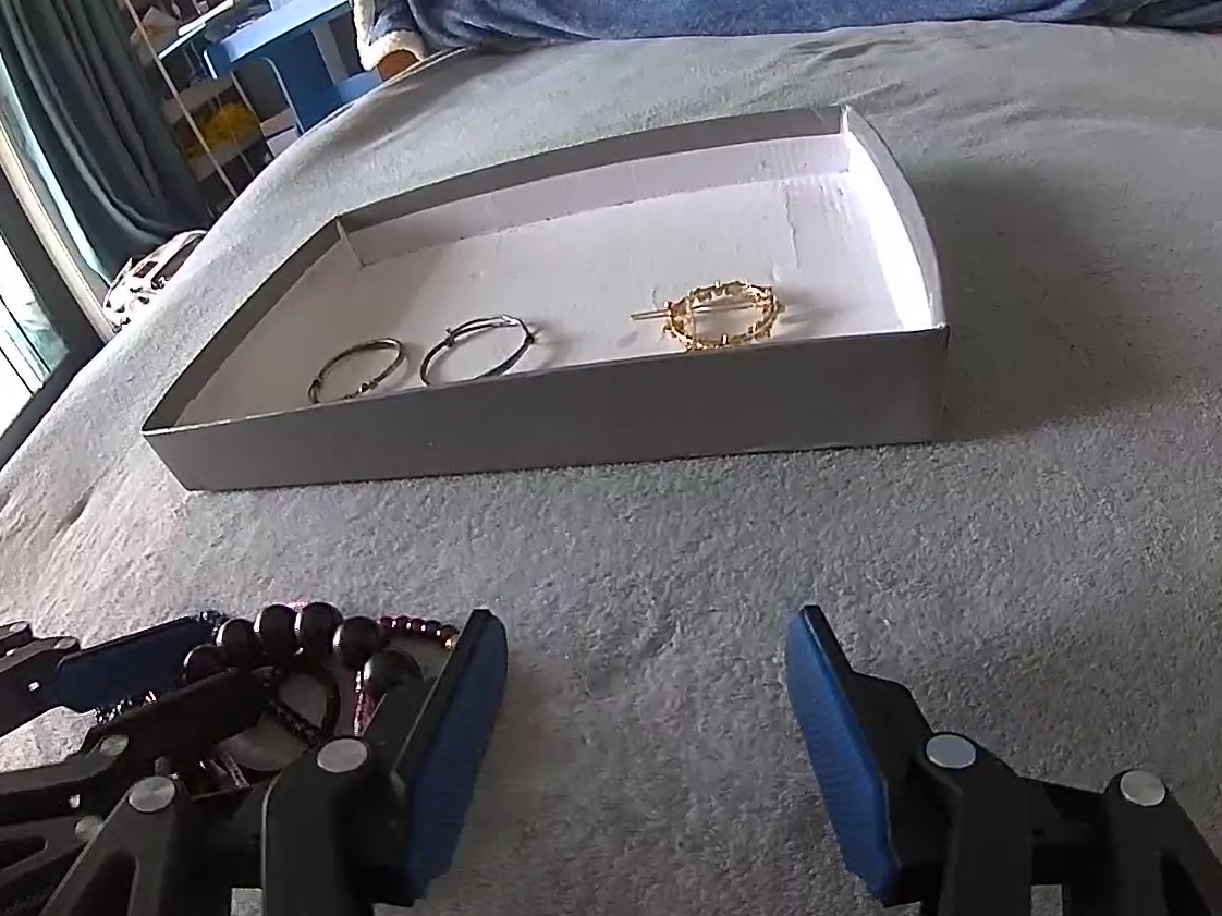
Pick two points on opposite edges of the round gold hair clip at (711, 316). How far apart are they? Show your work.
Real span ≈ 4.1 cm
Opposite edges: (664, 327), (782, 302)
Span in pixels = √((782 − 664)² + (327 − 302)²) = 121 px
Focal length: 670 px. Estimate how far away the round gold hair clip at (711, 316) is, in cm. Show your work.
Depth = focal length × real span ÷ span in pixels = 670 × 4.1 ÷ 121 = 22.7 cm
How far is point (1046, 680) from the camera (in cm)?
11.6
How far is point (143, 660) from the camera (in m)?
0.153
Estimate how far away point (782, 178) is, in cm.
30.0
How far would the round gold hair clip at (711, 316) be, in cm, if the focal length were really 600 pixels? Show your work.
Depth = focal length × real span ÷ span in pixels = 600 × 4.1 ÷ 121 = 20.3 cm
